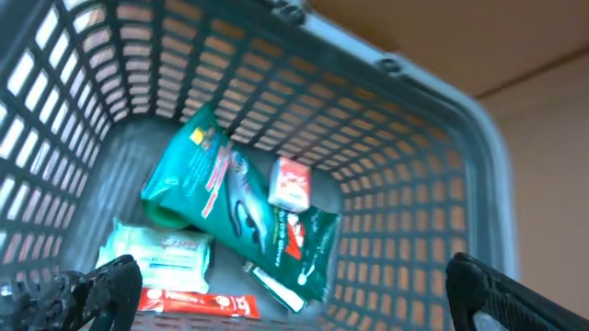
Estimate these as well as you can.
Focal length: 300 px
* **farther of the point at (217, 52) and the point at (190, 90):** point at (190, 90)
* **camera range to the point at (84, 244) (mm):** 337
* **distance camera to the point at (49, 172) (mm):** 258
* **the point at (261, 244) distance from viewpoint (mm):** 357
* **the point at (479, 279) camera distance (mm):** 76
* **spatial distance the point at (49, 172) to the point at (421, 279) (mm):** 384
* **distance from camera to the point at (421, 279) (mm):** 332
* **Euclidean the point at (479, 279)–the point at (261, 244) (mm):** 302
